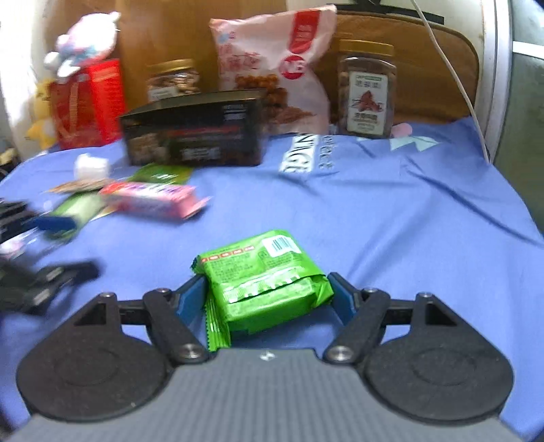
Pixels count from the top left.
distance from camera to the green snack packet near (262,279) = 12 cm
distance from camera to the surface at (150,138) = 31 cm
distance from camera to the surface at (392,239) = 18 cm
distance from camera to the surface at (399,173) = 26 cm
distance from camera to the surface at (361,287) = 15 cm
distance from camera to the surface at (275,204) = 23 cm
